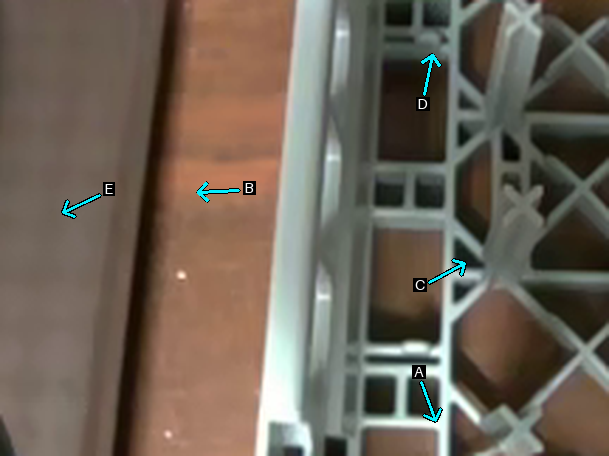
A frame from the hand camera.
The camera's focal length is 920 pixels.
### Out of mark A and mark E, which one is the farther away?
Mark E.

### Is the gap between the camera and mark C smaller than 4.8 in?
nope

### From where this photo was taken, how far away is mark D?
It's about 12.6 in away.

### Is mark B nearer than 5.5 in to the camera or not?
nope

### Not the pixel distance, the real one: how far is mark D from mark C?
Roughly 3.0 in.

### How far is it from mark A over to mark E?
It's about 5.8 in.

